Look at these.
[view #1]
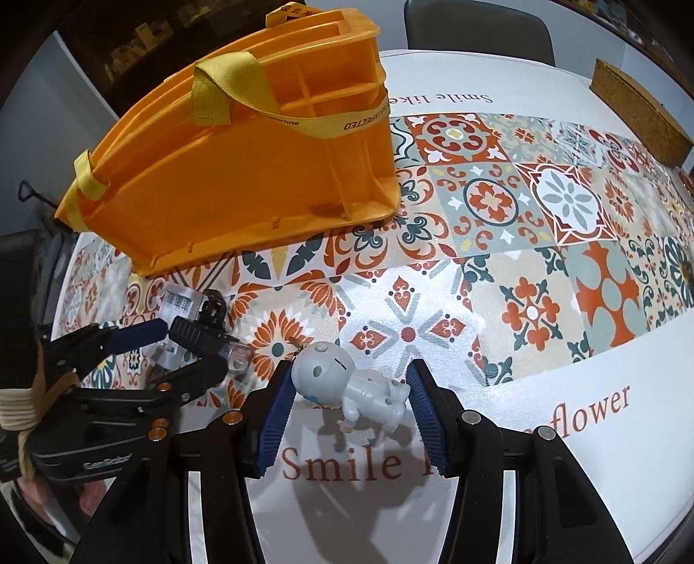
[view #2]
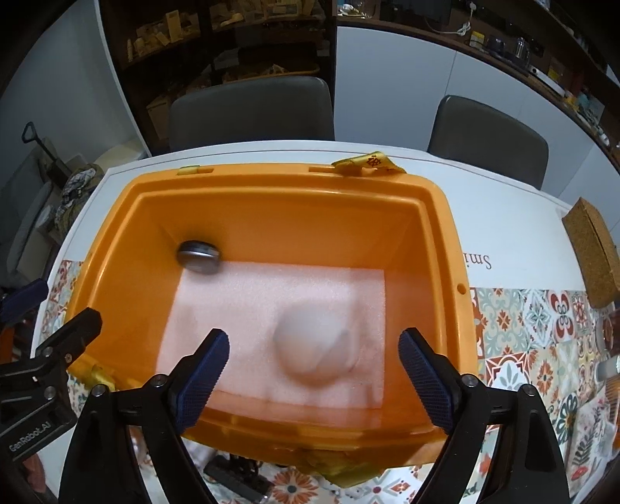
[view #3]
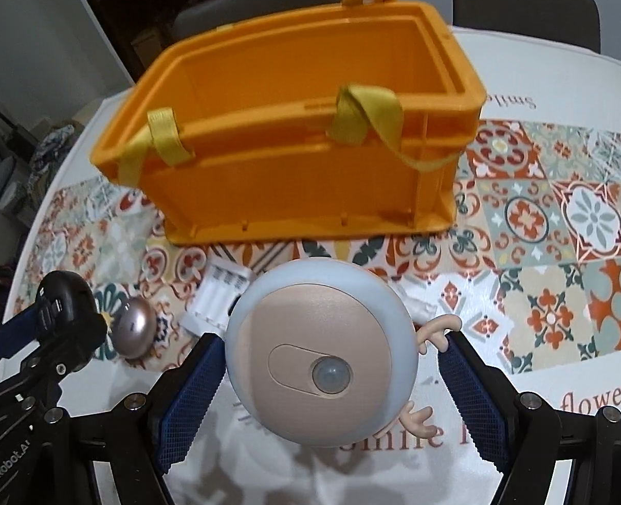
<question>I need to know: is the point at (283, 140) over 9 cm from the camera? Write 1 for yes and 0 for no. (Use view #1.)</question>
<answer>1</answer>
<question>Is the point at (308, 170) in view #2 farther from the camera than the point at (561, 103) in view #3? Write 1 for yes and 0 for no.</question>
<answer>0</answer>
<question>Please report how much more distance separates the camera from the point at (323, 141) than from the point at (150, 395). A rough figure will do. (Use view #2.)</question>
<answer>37 cm</answer>
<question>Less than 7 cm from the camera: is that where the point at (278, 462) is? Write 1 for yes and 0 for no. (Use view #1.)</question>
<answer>0</answer>
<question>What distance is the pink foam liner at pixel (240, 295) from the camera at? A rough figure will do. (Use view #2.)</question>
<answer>27 cm</answer>
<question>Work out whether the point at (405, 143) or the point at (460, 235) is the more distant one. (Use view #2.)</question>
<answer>the point at (405, 143)</answer>
